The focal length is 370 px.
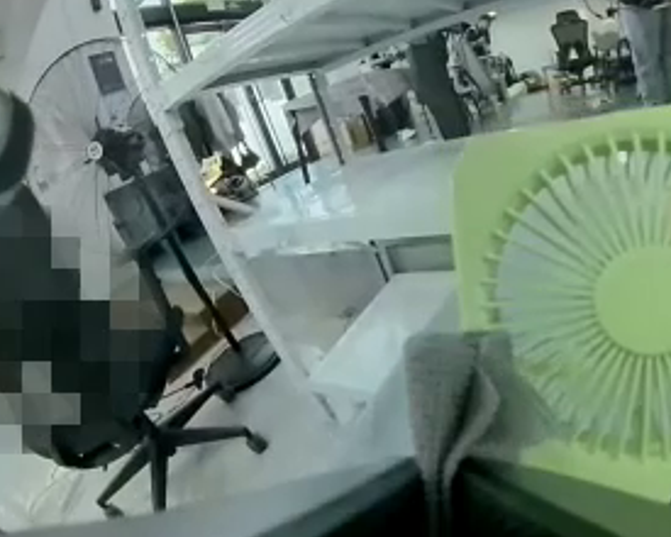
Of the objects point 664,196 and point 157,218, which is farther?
point 157,218

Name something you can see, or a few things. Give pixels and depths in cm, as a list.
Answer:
- green fan [645,301]: 8.9 cm

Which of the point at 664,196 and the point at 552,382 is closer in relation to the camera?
the point at 664,196

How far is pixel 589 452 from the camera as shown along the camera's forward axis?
0.10 m

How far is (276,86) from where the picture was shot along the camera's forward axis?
4.74m

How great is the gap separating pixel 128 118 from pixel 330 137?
3.38 metres

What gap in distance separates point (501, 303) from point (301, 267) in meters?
2.28

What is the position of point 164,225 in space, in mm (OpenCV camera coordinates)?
(-692, -169, 1495)

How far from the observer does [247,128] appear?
447.6 cm

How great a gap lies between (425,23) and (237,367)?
149.9cm

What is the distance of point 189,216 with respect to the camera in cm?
386.1

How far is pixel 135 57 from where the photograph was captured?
78.3 cm

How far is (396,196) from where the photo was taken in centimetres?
69.4

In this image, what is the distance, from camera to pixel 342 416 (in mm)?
1189

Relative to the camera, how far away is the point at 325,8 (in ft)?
1.62

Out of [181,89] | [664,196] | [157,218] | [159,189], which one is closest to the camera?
[664,196]

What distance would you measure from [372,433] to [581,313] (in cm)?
14.9

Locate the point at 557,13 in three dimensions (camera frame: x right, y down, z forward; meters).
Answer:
(2.572, -3.289, 3.497)
